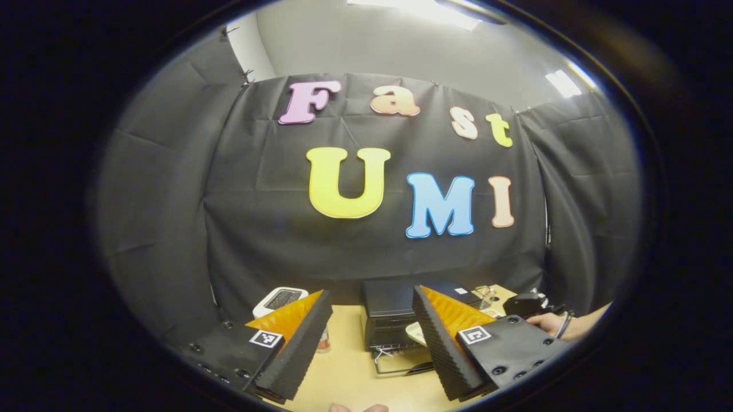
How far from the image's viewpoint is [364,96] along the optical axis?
77.5 centimetres

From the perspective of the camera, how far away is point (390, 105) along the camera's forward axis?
77.9cm

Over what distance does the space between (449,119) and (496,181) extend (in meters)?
0.46

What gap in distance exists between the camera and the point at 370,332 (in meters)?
0.39

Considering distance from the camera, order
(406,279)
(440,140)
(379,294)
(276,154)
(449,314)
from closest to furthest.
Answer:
(449,314), (379,294), (406,279), (276,154), (440,140)

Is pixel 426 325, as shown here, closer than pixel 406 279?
Yes

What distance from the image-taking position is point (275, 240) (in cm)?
69.3

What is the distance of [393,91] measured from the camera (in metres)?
0.78

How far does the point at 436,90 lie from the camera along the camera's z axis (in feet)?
2.66

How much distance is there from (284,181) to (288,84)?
672mm

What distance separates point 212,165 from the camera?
0.65 meters

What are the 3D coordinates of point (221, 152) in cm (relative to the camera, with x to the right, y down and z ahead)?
(-72.0, -32.3, 66.0)

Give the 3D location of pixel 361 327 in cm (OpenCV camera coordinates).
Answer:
(-1.9, 50.0, 54.9)

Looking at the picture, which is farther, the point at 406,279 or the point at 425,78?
the point at 425,78

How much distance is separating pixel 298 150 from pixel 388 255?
65.5cm

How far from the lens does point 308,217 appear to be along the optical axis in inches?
28.27

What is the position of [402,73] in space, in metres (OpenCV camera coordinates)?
(0.227, -0.974, 0.832)

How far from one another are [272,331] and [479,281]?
106.2 cm

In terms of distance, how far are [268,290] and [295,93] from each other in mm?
1143

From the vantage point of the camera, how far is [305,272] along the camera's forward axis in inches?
27.85

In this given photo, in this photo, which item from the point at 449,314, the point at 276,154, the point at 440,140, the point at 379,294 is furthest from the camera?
the point at 440,140

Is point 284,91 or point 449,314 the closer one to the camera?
point 449,314

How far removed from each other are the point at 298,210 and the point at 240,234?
30.8 centimetres
